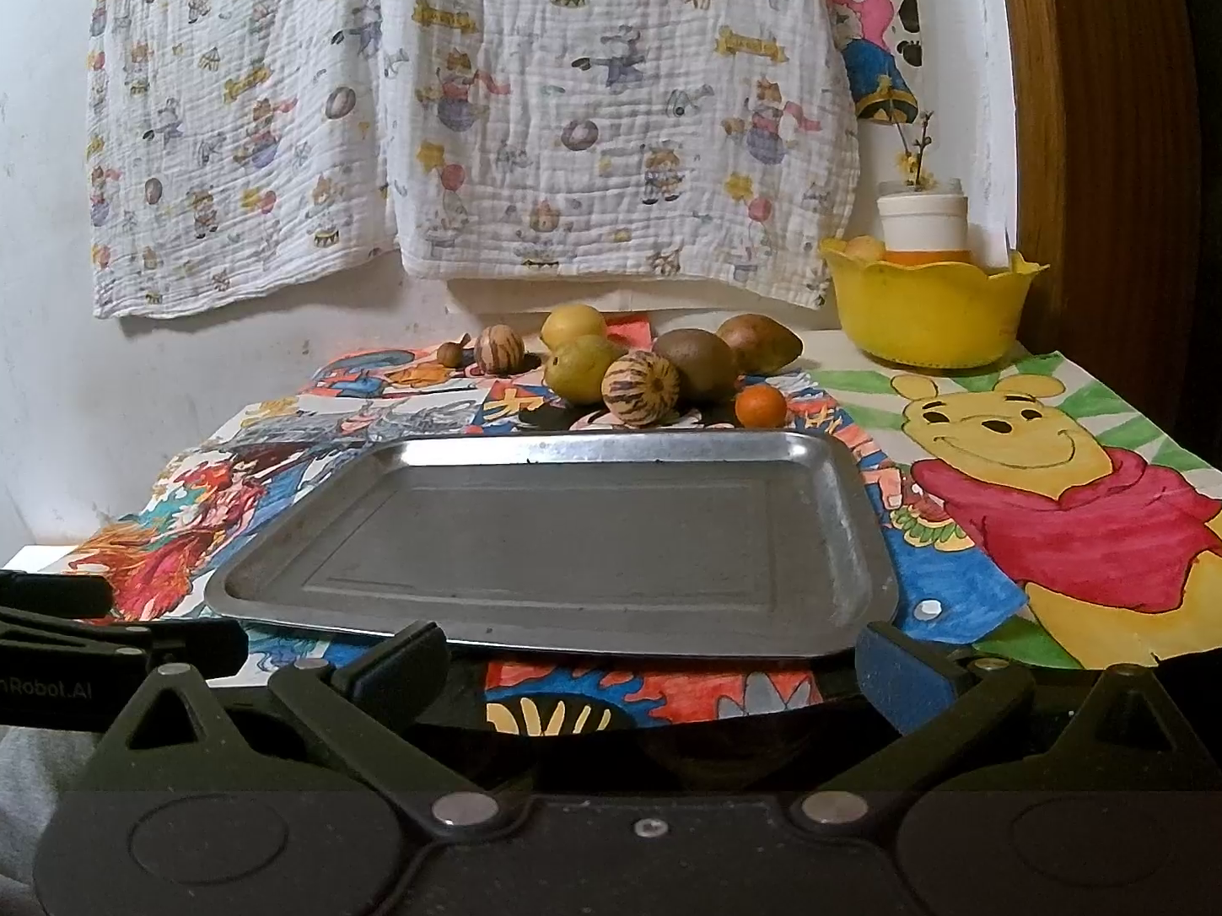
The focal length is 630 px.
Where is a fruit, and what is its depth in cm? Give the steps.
Location: (639, 388)
Edge pixels: (600, 389), (680, 389)
Span in the image = 680 - 600 = 80 px
True span ~ 5.5 cm
Depth = focal length * true span / span in the image = 630 * 5.5 / 80 = 43.3 cm
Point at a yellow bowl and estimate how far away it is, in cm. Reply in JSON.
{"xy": [927, 310], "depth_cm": 46.1}
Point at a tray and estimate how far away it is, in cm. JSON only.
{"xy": [560, 542], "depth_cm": 30.0}
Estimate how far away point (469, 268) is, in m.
0.574
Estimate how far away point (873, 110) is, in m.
0.549
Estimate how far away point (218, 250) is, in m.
0.597
